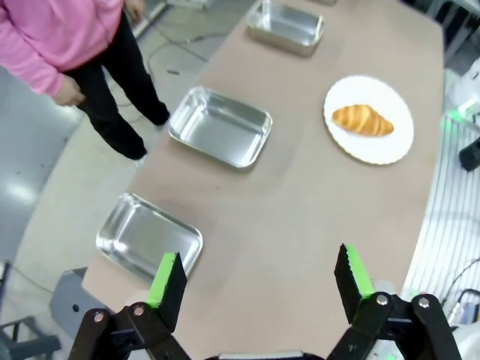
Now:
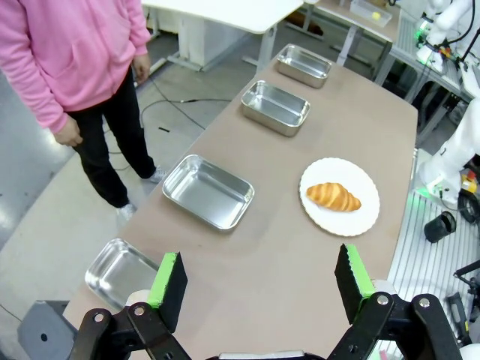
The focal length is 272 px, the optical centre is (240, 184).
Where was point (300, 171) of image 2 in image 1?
[323, 93]
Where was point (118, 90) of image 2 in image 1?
[114, 37]
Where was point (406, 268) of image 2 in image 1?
[444, 198]
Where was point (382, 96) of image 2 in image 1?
[402, 11]
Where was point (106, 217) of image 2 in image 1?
[124, 172]
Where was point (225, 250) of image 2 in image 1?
[246, 189]
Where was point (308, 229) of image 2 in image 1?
[338, 158]
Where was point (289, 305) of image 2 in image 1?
[323, 246]
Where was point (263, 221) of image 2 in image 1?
[286, 153]
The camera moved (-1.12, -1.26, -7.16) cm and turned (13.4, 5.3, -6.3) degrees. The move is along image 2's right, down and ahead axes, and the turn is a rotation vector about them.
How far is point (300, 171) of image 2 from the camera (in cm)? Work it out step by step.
Match in image 1: (323, 93)
Lens distortion: too large to triangulate
Depth by eye ≈ 70.2 cm
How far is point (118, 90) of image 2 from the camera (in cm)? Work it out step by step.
Match in image 1: (114, 37)
Lens distortion: too large to triangulate
Depth by eye ≈ 92.4 cm
